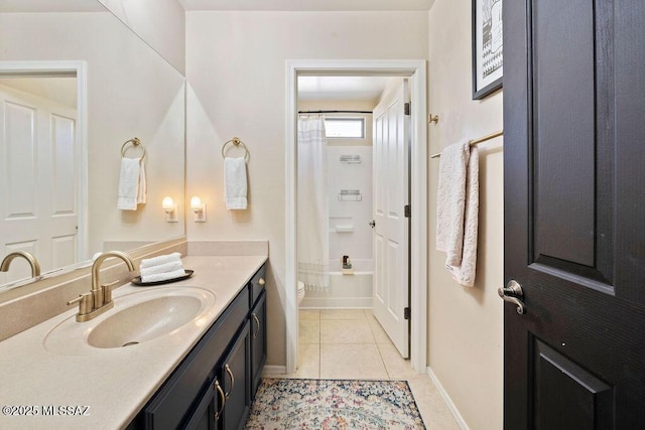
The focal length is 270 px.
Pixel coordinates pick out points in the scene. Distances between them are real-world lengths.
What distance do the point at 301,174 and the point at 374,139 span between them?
838 mm

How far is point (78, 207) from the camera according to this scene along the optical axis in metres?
1.05

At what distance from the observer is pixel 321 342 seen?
2.27 metres

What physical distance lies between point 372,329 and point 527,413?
1812 mm

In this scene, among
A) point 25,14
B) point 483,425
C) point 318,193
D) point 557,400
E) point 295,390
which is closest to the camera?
point 557,400

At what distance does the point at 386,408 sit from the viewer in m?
1.57

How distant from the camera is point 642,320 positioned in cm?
49

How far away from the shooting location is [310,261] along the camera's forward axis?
2910mm

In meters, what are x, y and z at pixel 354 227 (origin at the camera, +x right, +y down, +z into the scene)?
(0.41, 0.15, 3.44)

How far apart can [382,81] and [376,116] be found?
504mm

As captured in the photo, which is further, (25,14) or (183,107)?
(183,107)

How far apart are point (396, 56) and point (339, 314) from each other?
2382 millimetres

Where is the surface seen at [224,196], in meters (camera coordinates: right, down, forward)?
(-0.68, -0.12, 1.85)

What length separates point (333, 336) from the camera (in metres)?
2.37

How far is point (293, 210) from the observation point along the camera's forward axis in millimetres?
1845

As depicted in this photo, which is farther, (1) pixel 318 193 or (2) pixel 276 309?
(1) pixel 318 193

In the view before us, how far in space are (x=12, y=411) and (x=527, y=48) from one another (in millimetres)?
1451

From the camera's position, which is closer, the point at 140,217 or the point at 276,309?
the point at 140,217

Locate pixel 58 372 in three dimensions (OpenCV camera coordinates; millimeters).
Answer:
(-608, 362, 621)

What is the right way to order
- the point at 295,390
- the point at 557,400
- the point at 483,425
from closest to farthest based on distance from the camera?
the point at 557,400 < the point at 483,425 < the point at 295,390

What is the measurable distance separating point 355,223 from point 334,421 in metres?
2.26

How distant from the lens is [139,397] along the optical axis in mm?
540

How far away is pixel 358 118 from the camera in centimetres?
346
